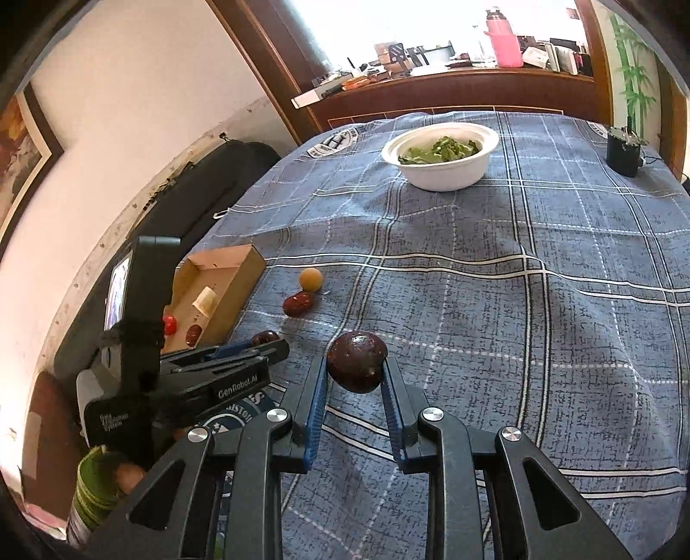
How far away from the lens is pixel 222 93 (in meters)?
1.11

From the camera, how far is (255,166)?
3.951ft

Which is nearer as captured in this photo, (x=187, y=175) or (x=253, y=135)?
(x=187, y=175)

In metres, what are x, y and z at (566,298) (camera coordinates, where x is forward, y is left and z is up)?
(0.145, -0.153, -0.002)

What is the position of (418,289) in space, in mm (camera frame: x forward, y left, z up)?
(226, -58, 6)

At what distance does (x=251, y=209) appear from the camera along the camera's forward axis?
50.2cm

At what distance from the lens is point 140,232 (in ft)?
3.22

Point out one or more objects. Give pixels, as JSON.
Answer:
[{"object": "small black box", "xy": [622, 148]}]

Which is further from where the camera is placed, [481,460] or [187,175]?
[187,175]

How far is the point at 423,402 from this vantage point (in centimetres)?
8.7

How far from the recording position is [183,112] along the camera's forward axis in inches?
39.95

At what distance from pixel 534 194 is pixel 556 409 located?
0.23 meters

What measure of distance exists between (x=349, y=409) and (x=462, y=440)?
0.12 m

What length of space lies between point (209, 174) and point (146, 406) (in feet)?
4.45

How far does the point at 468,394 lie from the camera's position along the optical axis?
154 millimetres

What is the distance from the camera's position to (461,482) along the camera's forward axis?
49 mm

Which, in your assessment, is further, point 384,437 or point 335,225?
point 335,225

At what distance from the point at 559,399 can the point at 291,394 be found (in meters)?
0.16
